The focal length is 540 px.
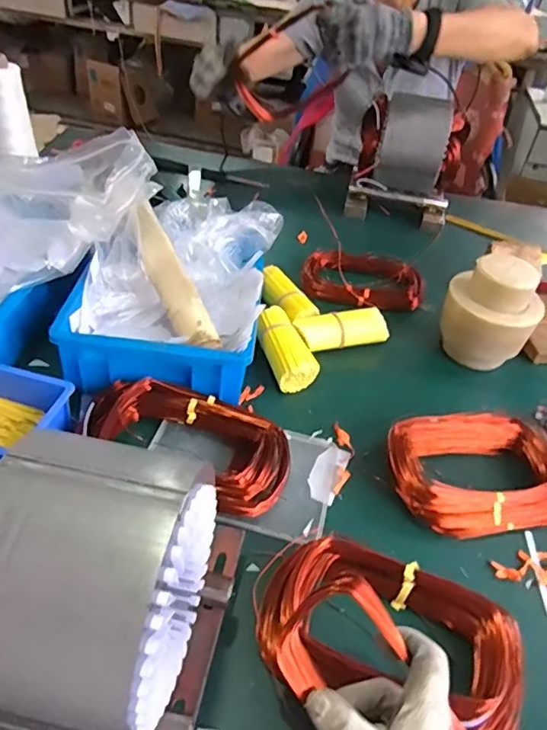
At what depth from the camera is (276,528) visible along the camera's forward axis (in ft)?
1.607

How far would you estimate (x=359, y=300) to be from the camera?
772 millimetres

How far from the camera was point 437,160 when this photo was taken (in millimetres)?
907

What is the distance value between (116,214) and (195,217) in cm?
12.7

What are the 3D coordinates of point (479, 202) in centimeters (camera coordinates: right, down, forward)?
(41.8, -33.0, 109.2)

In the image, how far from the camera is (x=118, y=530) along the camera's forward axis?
25.9cm

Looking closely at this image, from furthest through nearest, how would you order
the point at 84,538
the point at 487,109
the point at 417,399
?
the point at 487,109 > the point at 417,399 > the point at 84,538

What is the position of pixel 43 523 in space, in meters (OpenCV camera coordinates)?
(-0.110, 0.076, 0.258)

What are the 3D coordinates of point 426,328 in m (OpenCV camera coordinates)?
(0.214, -0.052, 0.755)

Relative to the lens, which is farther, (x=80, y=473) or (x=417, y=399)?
(x=417, y=399)

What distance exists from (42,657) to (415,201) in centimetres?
93.3

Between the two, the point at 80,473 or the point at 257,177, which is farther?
the point at 257,177

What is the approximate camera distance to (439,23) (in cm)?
79.5

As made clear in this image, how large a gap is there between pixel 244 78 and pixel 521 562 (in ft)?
2.533

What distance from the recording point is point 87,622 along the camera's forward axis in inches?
9.63

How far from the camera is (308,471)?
53.8 centimetres

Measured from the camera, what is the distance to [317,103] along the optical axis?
5.097ft

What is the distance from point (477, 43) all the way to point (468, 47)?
0.044 ft

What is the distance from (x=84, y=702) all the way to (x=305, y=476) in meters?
0.315

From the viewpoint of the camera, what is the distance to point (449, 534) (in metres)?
0.506

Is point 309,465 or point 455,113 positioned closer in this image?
point 309,465

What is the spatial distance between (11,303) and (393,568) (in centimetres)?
45.3

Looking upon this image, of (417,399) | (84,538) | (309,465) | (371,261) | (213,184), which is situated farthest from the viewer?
(213,184)
